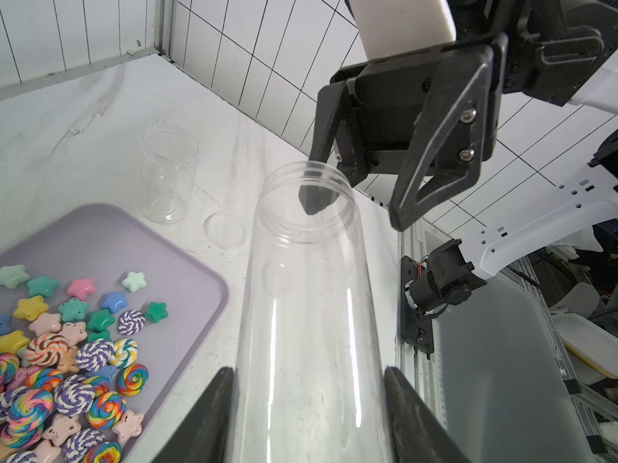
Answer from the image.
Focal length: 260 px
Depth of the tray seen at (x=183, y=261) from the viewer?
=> 35.9 cm.
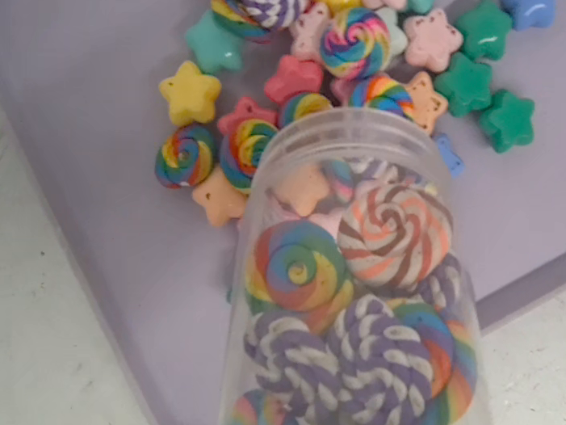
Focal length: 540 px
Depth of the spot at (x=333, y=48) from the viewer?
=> 20.6 cm.
